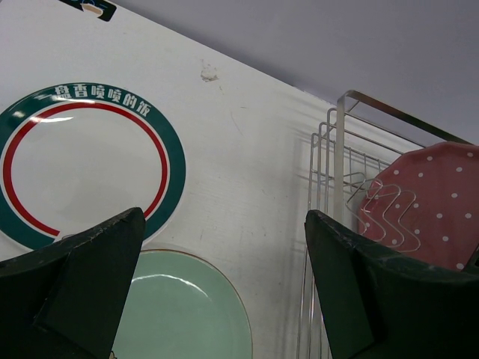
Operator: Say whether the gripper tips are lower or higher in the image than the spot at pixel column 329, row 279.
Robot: Higher.
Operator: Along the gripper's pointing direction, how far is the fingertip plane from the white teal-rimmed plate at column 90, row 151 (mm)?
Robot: Roughly 152 mm.
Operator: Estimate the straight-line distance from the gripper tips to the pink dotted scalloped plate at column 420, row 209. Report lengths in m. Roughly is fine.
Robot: Roughly 0.34 m.
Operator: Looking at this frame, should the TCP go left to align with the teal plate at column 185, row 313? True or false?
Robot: True.
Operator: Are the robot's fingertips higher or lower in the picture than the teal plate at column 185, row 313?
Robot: Higher.
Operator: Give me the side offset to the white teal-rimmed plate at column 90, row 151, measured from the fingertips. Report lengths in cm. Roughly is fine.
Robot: Left by 16 cm.
